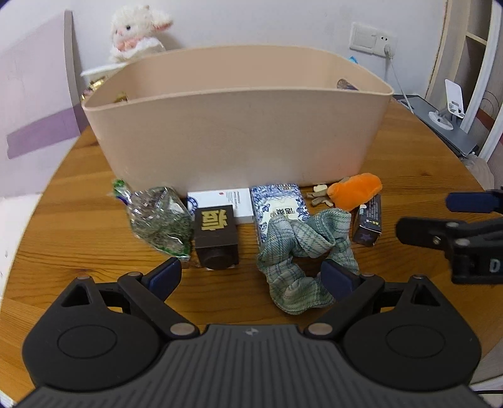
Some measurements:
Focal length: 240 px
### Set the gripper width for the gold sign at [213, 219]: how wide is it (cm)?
approx. 1.9 cm

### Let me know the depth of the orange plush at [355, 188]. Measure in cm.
approx. 20.8 cm

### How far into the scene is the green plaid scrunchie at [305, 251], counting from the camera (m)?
approx. 0.155 m

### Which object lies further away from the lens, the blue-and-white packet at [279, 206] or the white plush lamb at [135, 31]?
the white plush lamb

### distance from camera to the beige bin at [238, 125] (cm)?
approx. 18.1 cm

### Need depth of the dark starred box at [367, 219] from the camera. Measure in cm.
approx. 19.3 cm

